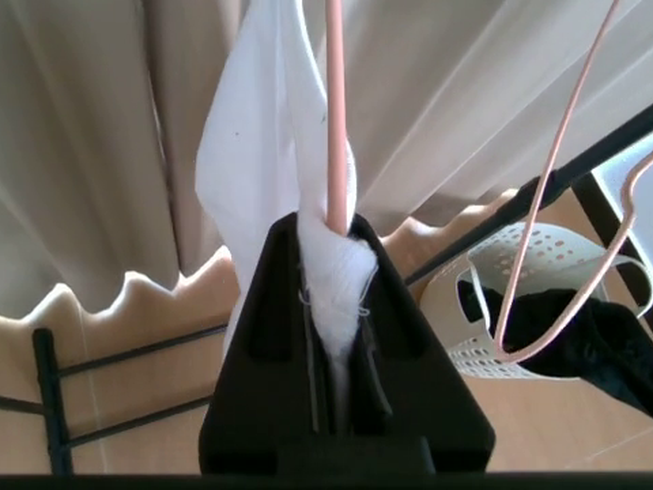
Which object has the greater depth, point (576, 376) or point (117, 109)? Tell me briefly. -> That's point (576, 376).
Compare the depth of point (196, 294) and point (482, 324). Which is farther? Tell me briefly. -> Point (196, 294), it's more distant.
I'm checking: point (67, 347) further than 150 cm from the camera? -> no
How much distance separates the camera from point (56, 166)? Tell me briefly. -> 59.2 cm from the camera.
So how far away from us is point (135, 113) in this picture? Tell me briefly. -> Looks like 51.6 cm.
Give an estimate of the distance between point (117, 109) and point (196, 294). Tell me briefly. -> Just about 75.2 cm.
